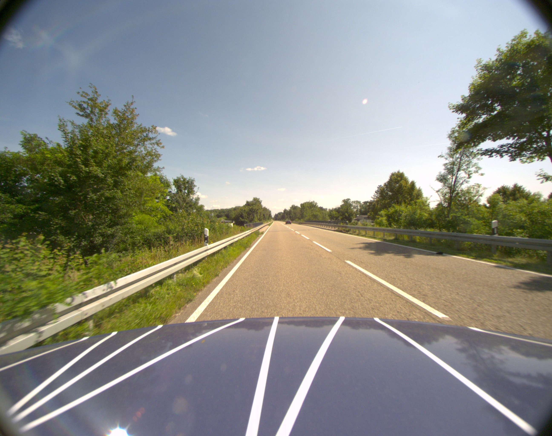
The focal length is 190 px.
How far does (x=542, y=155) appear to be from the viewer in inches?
350

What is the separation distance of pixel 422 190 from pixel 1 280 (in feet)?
123

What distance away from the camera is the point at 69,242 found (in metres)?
7.04

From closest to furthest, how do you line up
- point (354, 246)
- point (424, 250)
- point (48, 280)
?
point (48, 280) < point (424, 250) < point (354, 246)

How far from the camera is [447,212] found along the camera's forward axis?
1840cm

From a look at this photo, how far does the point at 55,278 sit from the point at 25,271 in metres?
0.51

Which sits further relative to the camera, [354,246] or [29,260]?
[354,246]

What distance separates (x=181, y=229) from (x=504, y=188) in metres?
51.9

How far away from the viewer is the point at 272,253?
948 centimetres

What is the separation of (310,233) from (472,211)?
16254mm

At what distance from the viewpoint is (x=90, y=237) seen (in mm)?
7801

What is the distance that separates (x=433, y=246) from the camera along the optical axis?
917 centimetres

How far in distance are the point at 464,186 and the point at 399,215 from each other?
22.0 ft

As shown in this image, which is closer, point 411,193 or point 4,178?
point 4,178

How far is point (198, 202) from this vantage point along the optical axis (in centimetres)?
2372

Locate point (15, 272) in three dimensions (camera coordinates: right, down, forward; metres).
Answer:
(-5.63, 1.12, 4.17)

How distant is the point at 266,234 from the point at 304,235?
4894 mm

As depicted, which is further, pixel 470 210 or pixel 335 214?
pixel 335 214

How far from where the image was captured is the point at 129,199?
1093 cm

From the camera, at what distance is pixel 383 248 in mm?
10218

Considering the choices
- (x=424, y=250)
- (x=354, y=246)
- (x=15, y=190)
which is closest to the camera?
(x=424, y=250)

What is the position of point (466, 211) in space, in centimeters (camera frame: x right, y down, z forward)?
(1692, -76, 1733)

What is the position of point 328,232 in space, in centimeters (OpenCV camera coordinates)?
(585, 144, 2210)
